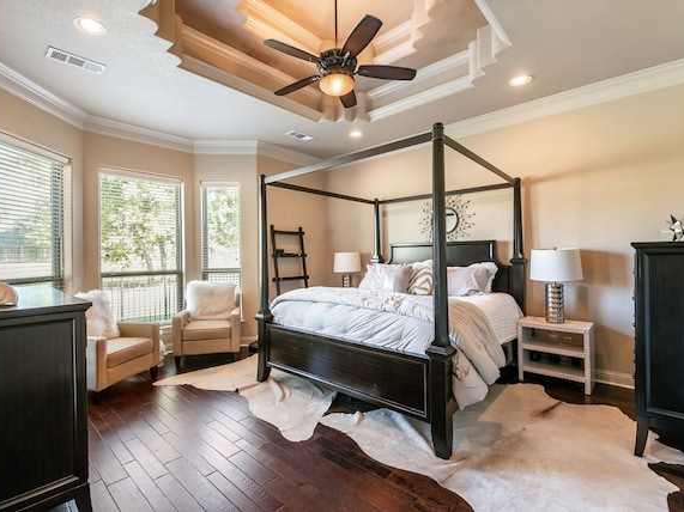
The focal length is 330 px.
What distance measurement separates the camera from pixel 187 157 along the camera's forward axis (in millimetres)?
4712

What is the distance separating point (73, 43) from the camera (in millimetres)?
2503

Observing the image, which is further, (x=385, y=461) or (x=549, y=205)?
(x=549, y=205)

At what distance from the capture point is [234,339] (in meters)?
4.03

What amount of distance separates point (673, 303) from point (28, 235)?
5.18m

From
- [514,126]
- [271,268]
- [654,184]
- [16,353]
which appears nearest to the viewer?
[16,353]

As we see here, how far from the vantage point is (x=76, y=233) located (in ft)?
12.1

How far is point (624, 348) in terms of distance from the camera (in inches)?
130

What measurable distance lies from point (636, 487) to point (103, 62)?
471cm

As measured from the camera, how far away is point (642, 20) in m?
2.45

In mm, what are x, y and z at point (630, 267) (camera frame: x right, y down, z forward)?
(2713, 108, 3246)

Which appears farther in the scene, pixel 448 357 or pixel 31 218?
pixel 31 218

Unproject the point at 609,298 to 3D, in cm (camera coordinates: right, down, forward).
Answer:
(260, 42, 336)

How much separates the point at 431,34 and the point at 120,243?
4.18 m

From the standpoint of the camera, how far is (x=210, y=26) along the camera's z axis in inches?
114

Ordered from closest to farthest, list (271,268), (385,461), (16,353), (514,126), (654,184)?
(16,353) < (385,461) < (654,184) < (514,126) < (271,268)

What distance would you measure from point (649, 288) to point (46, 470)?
11.0 feet

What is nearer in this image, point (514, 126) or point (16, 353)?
point (16, 353)

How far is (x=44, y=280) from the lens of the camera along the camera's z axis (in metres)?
3.37

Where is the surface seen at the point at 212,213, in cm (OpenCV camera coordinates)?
(-191, -62, 485)

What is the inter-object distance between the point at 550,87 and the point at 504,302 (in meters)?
2.20

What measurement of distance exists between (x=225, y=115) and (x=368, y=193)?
7.80 feet

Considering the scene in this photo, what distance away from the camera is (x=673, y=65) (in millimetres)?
3014
